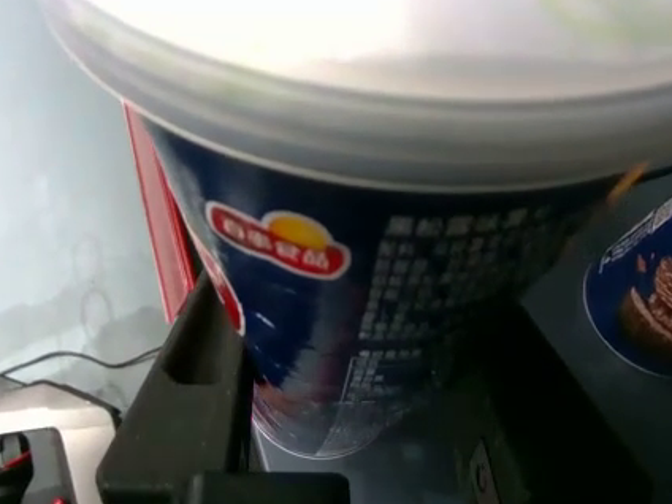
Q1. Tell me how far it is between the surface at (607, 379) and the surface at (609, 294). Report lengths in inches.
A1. 1.5 inches

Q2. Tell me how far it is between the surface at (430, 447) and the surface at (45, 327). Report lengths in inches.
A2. 44.0 inches

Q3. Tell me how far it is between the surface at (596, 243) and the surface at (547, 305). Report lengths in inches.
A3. 2.0 inches

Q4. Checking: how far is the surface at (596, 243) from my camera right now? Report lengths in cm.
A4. 28.1 centimetres

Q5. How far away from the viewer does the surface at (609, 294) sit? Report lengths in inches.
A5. 9.4 inches

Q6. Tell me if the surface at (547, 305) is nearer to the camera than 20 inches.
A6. Yes

